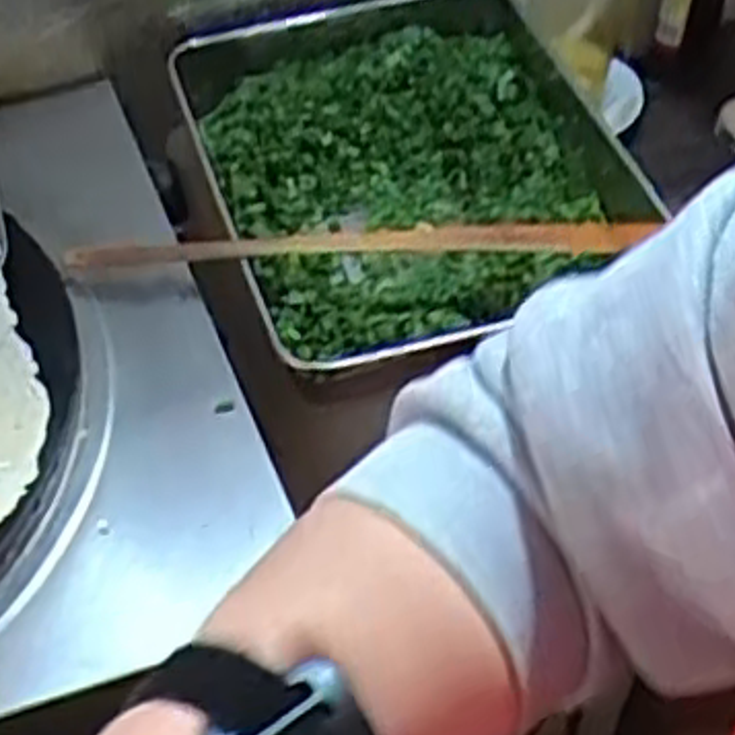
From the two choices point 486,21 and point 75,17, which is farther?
point 486,21

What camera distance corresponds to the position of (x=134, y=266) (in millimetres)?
682

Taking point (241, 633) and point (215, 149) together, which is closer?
point (241, 633)

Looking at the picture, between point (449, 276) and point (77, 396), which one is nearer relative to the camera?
point (77, 396)

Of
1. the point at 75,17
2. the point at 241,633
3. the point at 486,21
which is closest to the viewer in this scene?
the point at 241,633

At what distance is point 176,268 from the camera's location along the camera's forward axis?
67.9cm

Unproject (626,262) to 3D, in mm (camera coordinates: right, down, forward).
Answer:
(66, -26, 323)

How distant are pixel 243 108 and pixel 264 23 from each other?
3.04 inches

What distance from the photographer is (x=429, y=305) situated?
2.312 ft

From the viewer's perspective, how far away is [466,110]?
2.625ft

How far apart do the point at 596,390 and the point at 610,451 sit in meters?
0.015

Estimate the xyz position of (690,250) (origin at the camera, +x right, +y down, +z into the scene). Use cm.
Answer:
(7.6, -2.7, 30.2)

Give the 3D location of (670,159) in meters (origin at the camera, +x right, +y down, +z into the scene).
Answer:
(0.217, -0.148, 0.918)

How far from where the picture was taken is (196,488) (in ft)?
1.970

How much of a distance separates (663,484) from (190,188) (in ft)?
1.859

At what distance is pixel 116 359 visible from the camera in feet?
2.109

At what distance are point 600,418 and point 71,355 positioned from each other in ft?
1.286

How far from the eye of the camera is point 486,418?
0.320m

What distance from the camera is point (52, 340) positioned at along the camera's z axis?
2.046ft

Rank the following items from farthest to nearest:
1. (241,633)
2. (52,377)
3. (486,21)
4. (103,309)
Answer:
(486,21) > (103,309) > (52,377) > (241,633)

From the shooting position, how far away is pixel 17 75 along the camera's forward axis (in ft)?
2.611

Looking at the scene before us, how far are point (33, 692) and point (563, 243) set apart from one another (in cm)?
36.7

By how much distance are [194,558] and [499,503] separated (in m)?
0.304
